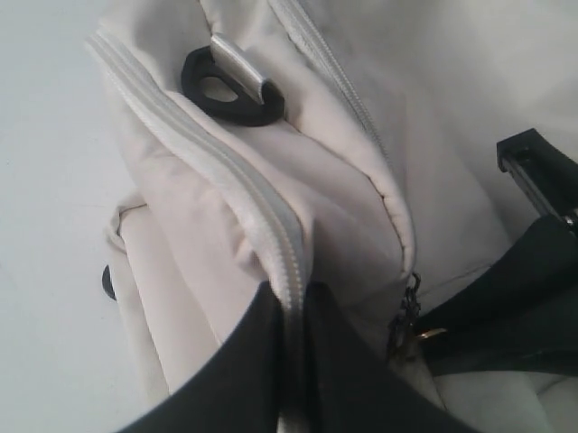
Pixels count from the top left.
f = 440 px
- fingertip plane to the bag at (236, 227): 9 mm.
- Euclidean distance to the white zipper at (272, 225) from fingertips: 28 mm.
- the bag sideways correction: Left by 16 mm.
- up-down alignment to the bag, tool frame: Up by 21 mm.
